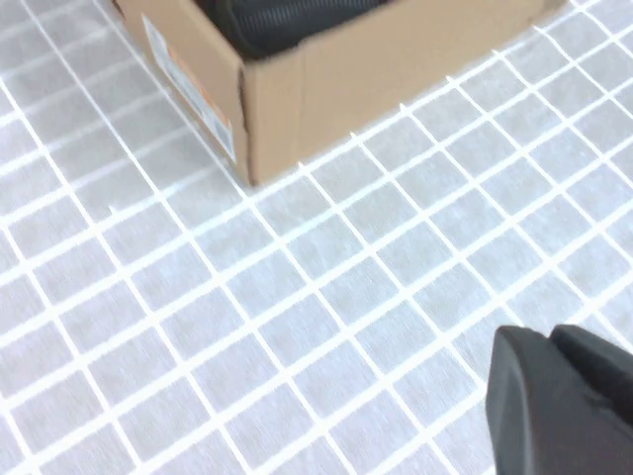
Q1. Say whether point (280,276) is located less than 7 inches from the camera that shot this.
A. Yes
B. No
A1. B

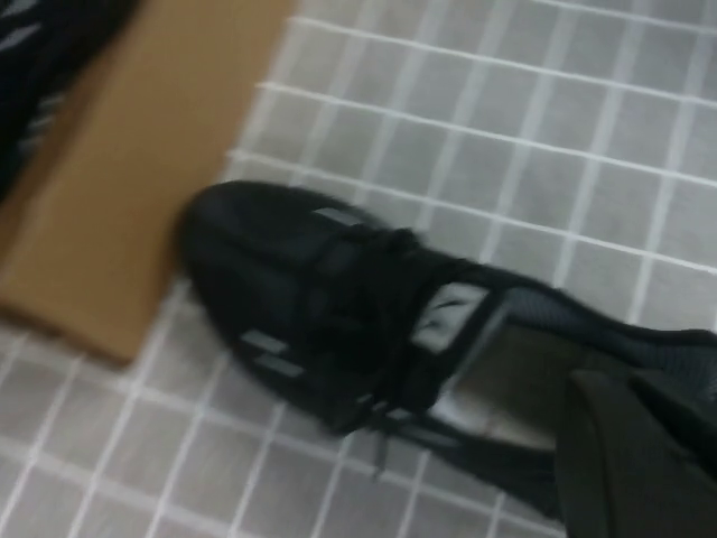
Q2. Say whether point (701,132) is located less than 33 inches from the camera that shot this.
A. No
B. Yes
A2. B

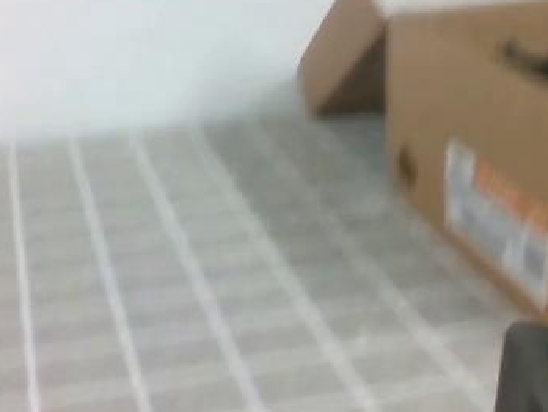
Q3. Say whether point (365,258) is located less than 30 inches from the camera that shot this.
A. No
B. Yes
A3. B

